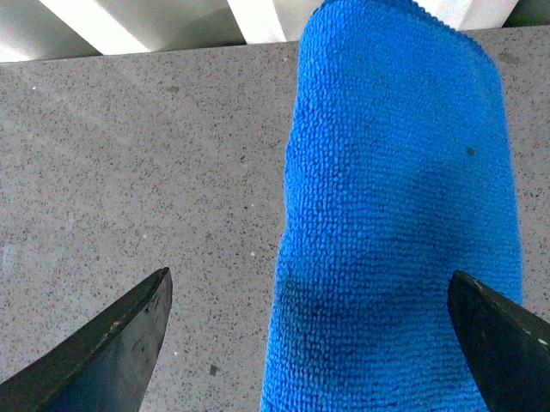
**Distance the end effector must still advance to draw level with the blue ribbed towel located at <400, 196>? Use a full sentence.**
Along the gripper's pointing direction, the blue ribbed towel located at <400, 196> lies ahead of the fingertips by 1.7cm.

**I need to line up with the blue ribbed towel located at <400, 196>. How far sideways? Use a full sentence.**
With respect to the gripper tips, the lateral displacement of the blue ribbed towel located at <400, 196> is 3.0cm right.

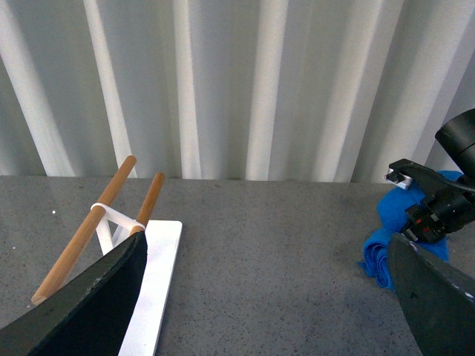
**Distance the end effector must still advance to draw level with the towel located at <393, 205>? Use a full sentence.**
Along the gripper's pointing direction, the towel located at <393, 205> lies ahead of the fingertips by 25.7cm.

**I need to line up with the towel located at <393, 205>. How far sideways? Use a full sentence.**
With respect to the gripper tips, the lateral displacement of the towel located at <393, 205> is 20.7cm right.

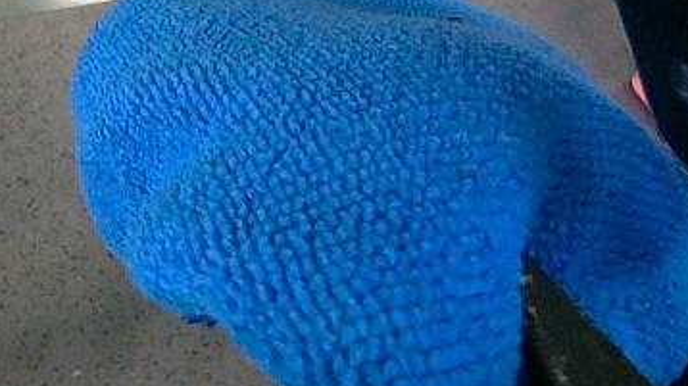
**I need to line up with the blue ribbed towel located at <327, 150>. How far sideways? Use a full sentence.**
With respect to the gripper tips, the lateral displacement of the blue ribbed towel located at <327, 150> is 1.2cm left.

